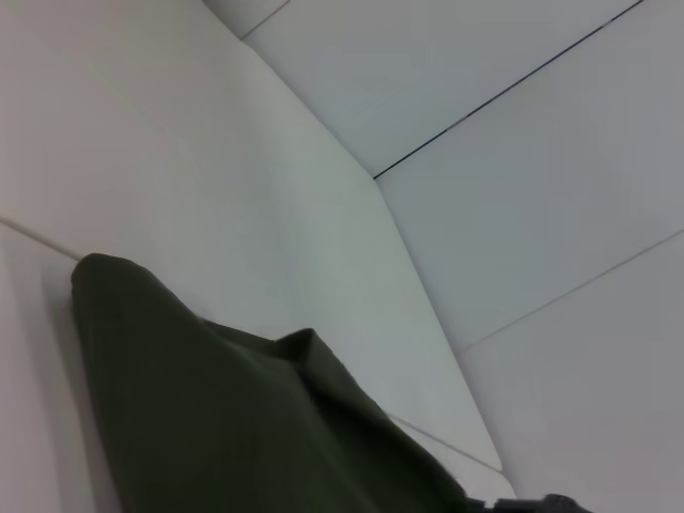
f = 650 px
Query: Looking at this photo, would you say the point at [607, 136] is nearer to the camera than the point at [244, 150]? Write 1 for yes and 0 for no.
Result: 0
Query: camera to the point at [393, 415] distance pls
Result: 64.3 centimetres.
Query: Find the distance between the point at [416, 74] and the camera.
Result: 106.1 centimetres.
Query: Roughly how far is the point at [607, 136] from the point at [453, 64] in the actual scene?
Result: 26.5 centimetres.
